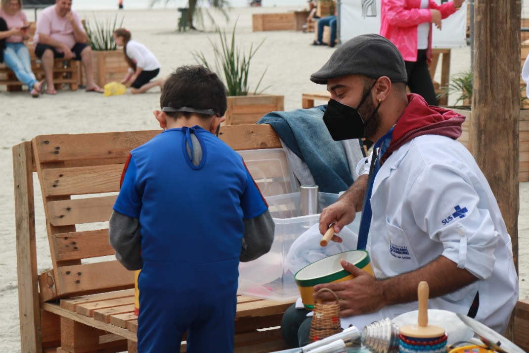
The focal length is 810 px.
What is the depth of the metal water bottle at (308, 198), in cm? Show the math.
Edges: (309, 185), (309, 215)
Physical size ≈ 14.3 cm
Apparent size = 215 - 185 = 30 px
Depth = focal length × physical size / apparent size = 810 × 14.3 / 30 = 386.1 cm
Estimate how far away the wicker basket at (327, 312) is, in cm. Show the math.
Edges: (325, 287), (319, 340)
Physical size ≈ 14.8 cm
Apparent size = √((325 - 319)² + (340 - 287)²) = 53 px
Depth = focal length × physical size / apparent size = 810 × 14.8 / 53 = 226.2 cm
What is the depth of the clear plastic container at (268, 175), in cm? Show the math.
Edges: (237, 151), (297, 191)
Physical size ≈ 36.3 cm
Apparent size = √((297 - 237)² + (191 - 151)²) = 72 px
Depth = focal length × physical size / apparent size = 810 × 36.3 / 72 = 408.4 cm
